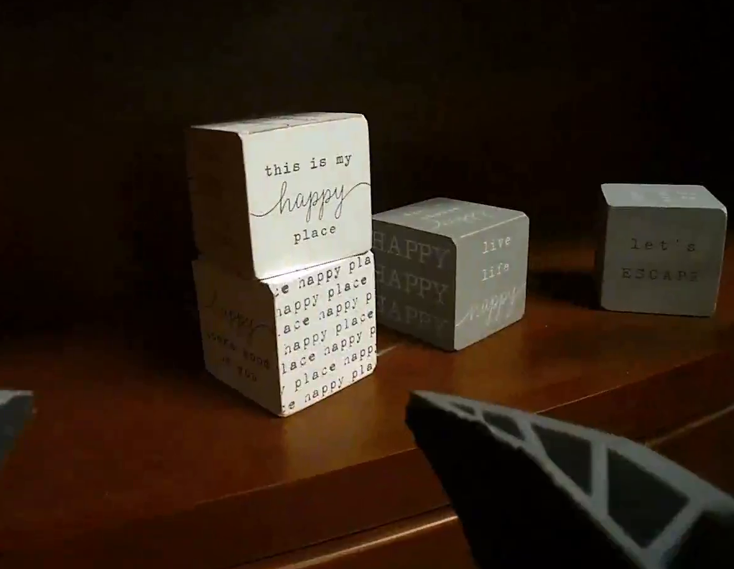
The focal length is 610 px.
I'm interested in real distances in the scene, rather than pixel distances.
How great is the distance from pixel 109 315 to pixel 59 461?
0.659 feet

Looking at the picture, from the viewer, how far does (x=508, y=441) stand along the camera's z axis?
0.306 feet

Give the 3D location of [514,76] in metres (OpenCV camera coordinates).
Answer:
(0.150, -0.205, 0.617)

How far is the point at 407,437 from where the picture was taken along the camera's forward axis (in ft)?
1.010

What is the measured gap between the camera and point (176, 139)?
48.9 centimetres

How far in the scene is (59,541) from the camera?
9.20 inches

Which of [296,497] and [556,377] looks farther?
[556,377]

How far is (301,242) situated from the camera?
31.6cm

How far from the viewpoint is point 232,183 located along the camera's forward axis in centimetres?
29.4

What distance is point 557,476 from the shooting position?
0.083 m

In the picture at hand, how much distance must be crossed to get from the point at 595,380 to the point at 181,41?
0.388 metres

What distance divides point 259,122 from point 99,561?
22.7 cm

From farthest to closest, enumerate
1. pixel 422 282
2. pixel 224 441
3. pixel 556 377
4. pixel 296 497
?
pixel 422 282 > pixel 556 377 > pixel 224 441 > pixel 296 497

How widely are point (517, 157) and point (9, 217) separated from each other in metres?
0.494

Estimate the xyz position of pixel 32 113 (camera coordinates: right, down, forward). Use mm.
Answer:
(-262, -136, 429)

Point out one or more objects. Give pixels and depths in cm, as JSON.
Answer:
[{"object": "grey cube", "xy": [664, 250], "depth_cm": 42.9}]

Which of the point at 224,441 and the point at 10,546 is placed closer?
the point at 10,546

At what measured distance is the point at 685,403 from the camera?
381mm
